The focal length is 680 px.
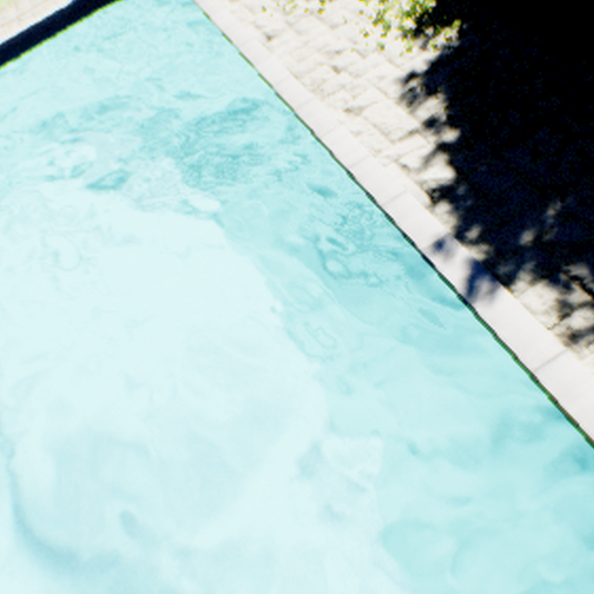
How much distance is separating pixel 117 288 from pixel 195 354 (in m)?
2.96

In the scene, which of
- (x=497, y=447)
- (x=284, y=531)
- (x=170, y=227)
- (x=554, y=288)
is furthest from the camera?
(x=170, y=227)

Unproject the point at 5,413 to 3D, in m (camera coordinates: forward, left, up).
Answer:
(11.42, 4.60, -1.86)

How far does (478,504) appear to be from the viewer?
667cm

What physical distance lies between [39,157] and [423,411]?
1292cm

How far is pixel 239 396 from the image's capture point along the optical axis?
926 centimetres

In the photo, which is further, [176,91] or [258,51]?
[176,91]

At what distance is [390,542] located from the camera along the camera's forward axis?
6.86 m

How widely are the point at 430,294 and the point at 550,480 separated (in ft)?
7.52

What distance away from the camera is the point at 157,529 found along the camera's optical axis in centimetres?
837

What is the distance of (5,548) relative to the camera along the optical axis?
367 inches

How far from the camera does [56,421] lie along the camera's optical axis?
10.7 metres

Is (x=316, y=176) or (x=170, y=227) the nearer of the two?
(x=316, y=176)

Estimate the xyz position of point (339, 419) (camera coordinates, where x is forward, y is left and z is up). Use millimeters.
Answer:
(8211, -548, -1491)

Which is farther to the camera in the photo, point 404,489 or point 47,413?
point 47,413

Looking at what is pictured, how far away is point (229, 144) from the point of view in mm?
14451

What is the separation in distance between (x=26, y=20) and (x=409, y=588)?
14.9 m

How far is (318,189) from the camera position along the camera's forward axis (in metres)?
11.8

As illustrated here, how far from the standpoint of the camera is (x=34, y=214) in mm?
16272

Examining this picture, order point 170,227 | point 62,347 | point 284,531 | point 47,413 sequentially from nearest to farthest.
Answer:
1. point 284,531
2. point 47,413
3. point 62,347
4. point 170,227

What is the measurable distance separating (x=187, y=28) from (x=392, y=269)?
896 centimetres

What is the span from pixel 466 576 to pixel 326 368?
3327mm

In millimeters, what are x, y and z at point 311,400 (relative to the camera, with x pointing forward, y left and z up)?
(8622, -226, -1318)
